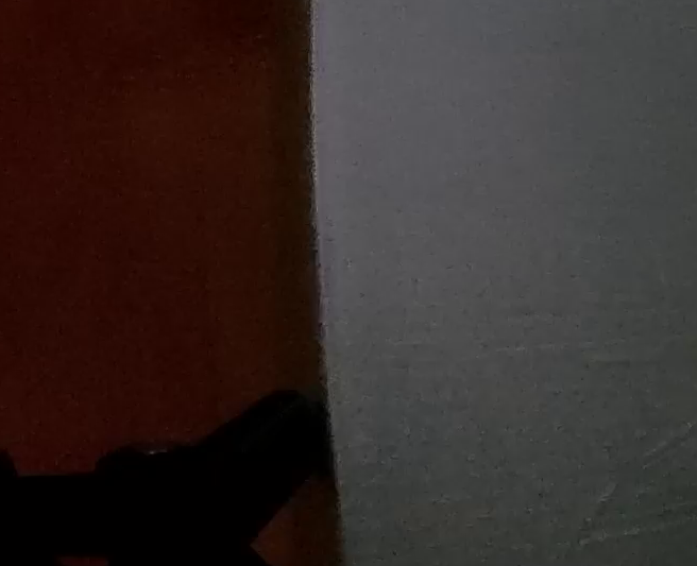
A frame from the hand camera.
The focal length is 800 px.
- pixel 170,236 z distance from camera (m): 0.37
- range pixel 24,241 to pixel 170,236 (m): 0.07
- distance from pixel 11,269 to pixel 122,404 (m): 0.08
